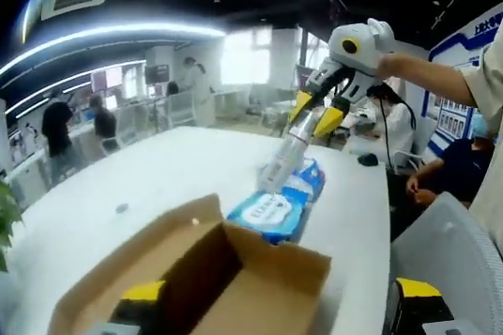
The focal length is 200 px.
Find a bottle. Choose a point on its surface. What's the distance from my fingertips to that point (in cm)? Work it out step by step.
Where the fingertips would meet: at (277, 272), depth ~ 12.4 cm
Bottle: at (287, 159), depth ~ 24.8 cm
Forward = object depth - fingertip depth = 24.8 - 12.4 = 12.4 cm
Right of the fingertips ~ 1.1 cm
Down from the fingertips ~ -9.6 cm
Total distance = sqrt(forward**2 + right**2 + down**2) = sqrt(12.4**2 + 1.1**2 + (-9.6)**2) = 15.7 cm
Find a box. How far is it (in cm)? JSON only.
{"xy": [243, 296], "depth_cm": 25.3}
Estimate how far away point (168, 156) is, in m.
0.672
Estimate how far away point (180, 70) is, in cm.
333.2
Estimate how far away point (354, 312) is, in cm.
23.3
